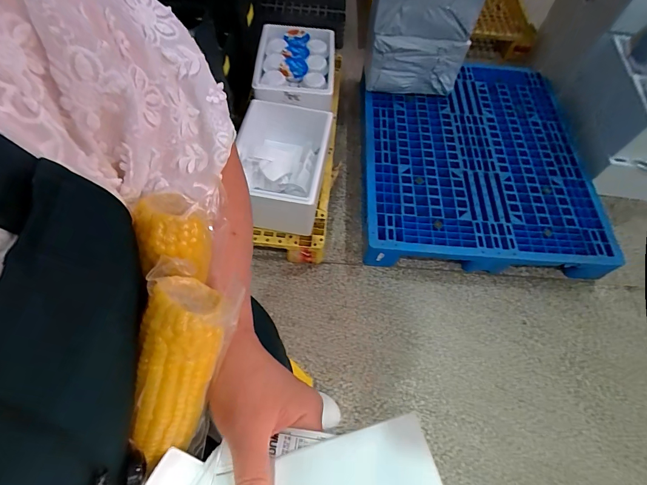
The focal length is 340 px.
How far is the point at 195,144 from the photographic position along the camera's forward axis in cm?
26.6

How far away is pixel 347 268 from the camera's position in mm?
1404

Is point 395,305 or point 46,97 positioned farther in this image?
point 395,305

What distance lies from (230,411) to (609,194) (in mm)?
1971

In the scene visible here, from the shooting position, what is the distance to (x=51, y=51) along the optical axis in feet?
0.484

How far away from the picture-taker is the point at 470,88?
1686mm

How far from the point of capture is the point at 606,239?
1361 mm

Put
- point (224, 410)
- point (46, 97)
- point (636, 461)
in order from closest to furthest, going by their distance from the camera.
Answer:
1. point (46, 97)
2. point (224, 410)
3. point (636, 461)

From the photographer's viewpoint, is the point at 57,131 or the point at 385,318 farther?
the point at 385,318

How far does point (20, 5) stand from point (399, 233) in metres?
1.259

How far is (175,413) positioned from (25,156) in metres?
0.148

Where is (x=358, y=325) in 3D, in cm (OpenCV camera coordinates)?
(13.3, 31.6, 130.3)

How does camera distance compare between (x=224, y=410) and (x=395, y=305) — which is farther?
(x=395, y=305)

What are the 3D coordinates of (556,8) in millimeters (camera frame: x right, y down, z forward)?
(1231, -1239, 1819)

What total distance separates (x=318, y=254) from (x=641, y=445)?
1299 mm

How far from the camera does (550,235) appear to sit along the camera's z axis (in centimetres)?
135.8

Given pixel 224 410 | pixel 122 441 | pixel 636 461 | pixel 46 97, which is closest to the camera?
pixel 46 97

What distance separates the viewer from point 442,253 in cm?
131.4

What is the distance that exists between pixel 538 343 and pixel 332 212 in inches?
38.28

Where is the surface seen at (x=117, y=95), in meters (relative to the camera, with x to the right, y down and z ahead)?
(-0.101, -0.072, 0.168)

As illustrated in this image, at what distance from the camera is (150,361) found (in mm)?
180

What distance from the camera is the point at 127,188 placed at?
207 millimetres

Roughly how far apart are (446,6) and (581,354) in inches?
53.58
